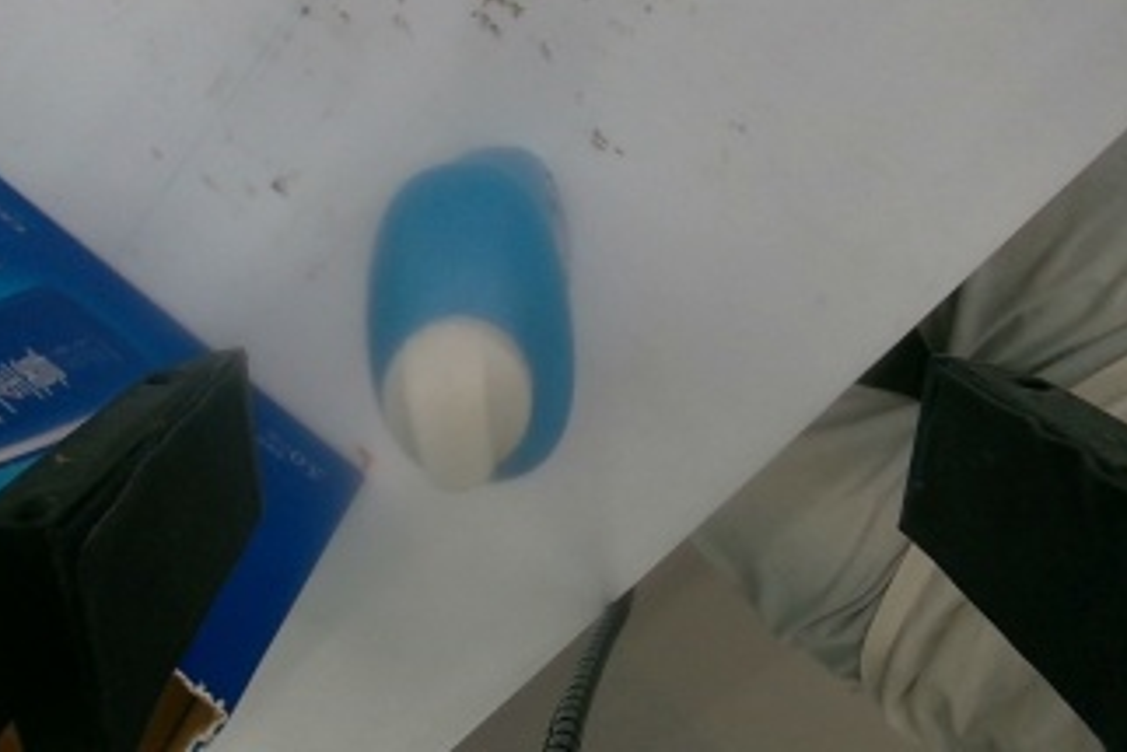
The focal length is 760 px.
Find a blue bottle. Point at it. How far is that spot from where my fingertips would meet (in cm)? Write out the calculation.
Where the fingertips would meet: at (569, 383), depth ≈ 11.4 cm
Blue bottle: at (470, 306), depth ≈ 17.6 cm
Forward = object depth − fingertip depth = 17.6 − 11.4 = 6.2 cm
Right of the fingertips ≈ -1.7 cm
Down from the fingertips ≈ -1.4 cm
Straight-line distance = √(forward² + right² + down²) = √(6.2² + (-1.7)² + (-1.4)²) = 6.6 cm
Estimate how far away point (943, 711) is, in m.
0.477
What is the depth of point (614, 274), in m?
0.345
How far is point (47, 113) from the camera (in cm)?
34.2
